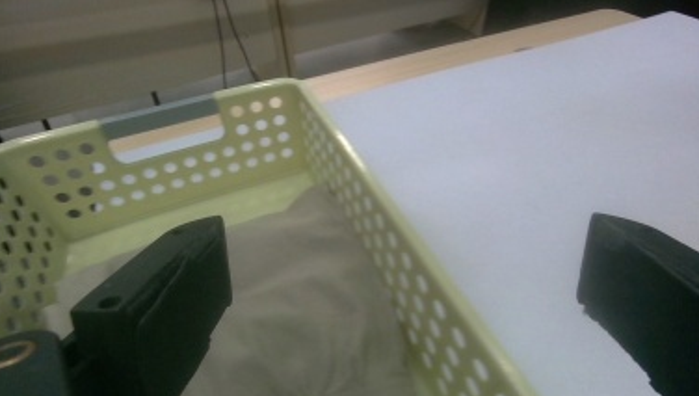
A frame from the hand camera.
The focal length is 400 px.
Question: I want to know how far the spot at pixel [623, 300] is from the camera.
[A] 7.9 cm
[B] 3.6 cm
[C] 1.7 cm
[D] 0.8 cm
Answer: A

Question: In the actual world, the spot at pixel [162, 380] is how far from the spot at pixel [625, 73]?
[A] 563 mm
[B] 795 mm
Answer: A

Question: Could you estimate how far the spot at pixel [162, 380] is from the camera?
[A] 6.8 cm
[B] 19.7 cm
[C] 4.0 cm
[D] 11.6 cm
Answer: A

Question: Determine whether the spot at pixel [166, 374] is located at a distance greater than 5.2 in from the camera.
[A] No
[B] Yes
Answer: A

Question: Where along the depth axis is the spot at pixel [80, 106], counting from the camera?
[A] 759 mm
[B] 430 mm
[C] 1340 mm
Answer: C

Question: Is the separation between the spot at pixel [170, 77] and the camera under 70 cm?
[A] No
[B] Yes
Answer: A

